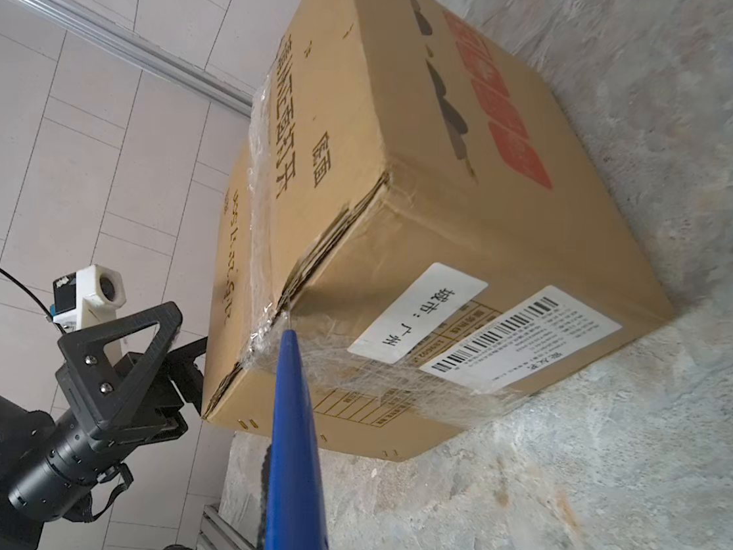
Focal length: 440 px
farther target (the surface at (569, 194), the surface at (313, 521))	the surface at (569, 194)
real distance the surface at (313, 521) to the surface at (244, 47)	87.2cm
depth to the surface at (62, 251)	70.2cm
farther one between the surface at (726, 128) and the surface at (216, 150)	the surface at (216, 150)
the surface at (216, 150) → the surface at (569, 194) length	77.7cm
nearest pick (the surface at (244, 47), the surface at (113, 404))	the surface at (113, 404)
3D dist the surface at (113, 404) to the surface at (62, 251)	60.6cm
